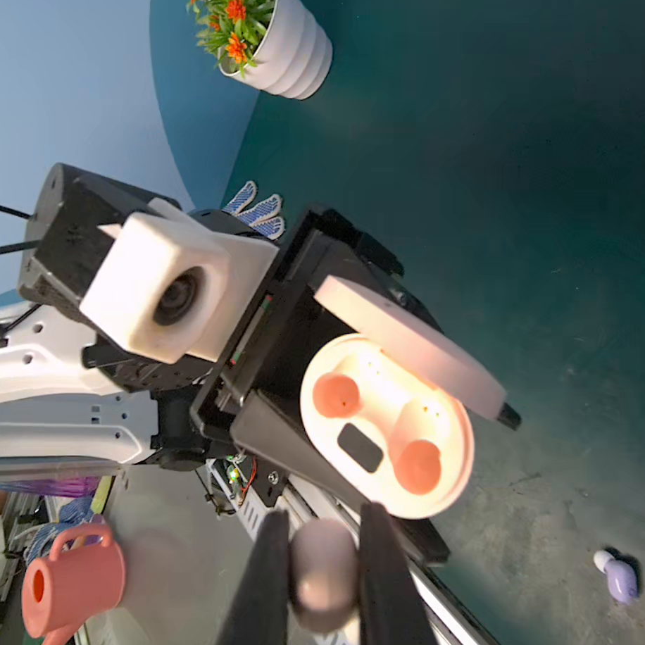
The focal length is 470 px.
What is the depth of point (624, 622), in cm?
29.9
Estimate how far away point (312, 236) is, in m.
0.191
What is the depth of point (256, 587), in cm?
7.1
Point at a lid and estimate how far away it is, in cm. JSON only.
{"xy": [404, 336], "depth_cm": 11.9}
